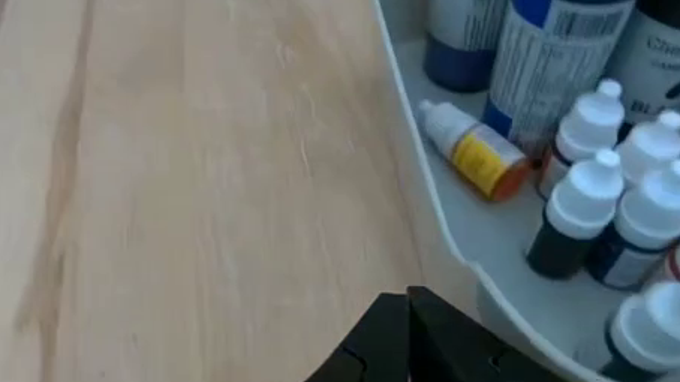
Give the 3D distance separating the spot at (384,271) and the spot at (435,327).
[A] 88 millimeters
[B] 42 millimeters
A
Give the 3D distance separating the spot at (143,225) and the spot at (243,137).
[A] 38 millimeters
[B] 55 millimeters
B
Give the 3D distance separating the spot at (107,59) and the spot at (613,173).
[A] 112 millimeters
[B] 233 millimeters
B
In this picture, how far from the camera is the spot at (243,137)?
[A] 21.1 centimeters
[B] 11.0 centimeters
A
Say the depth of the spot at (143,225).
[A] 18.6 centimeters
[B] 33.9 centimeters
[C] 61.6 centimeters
A
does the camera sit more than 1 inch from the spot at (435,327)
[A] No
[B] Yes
B
